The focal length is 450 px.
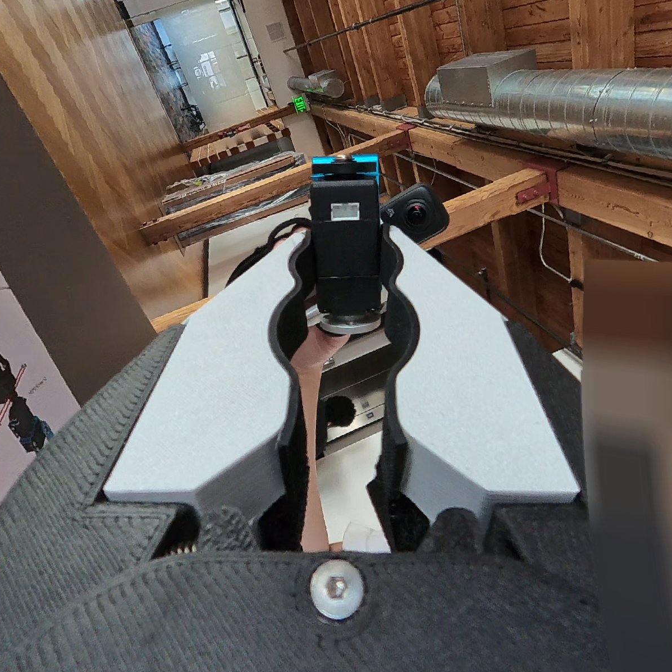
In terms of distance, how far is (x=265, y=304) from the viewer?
10.1 cm

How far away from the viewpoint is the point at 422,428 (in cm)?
7.5

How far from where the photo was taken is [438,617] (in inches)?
2.06

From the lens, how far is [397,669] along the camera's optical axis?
0.162 feet

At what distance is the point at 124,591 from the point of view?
2.20 inches

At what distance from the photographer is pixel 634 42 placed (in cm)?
222.3

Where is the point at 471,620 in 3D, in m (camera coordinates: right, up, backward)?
(0.015, -0.029, -0.052)

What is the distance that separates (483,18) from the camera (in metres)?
3.076

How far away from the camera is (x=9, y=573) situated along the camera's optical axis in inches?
2.43

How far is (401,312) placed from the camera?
10.1 cm

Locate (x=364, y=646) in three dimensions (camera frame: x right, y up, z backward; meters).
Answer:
(0.003, -0.030, -0.051)
